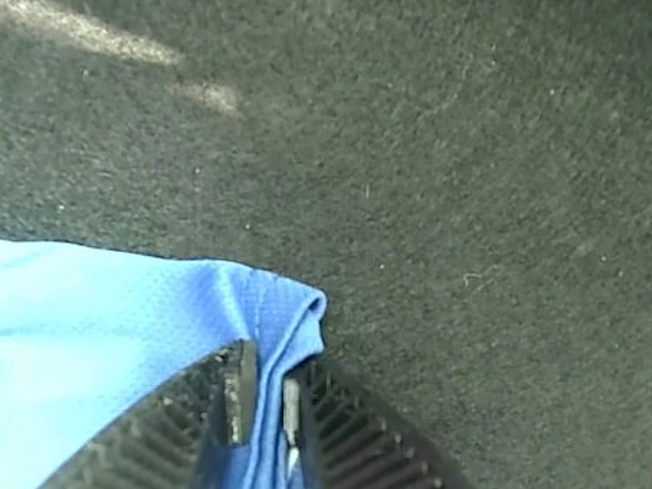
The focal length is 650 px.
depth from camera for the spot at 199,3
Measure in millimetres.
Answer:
Its depth is about 126 millimetres.
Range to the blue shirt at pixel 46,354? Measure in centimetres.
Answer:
The blue shirt at pixel 46,354 sits about 12.3 centimetres away.
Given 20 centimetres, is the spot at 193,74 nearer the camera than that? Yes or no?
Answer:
Yes
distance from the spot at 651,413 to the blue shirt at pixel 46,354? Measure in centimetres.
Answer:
They're about 12.3 centimetres apart.
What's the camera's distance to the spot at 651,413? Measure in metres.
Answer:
Roughly 0.140 metres from the viewpoint.
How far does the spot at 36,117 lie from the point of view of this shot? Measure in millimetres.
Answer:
That's 126 millimetres.
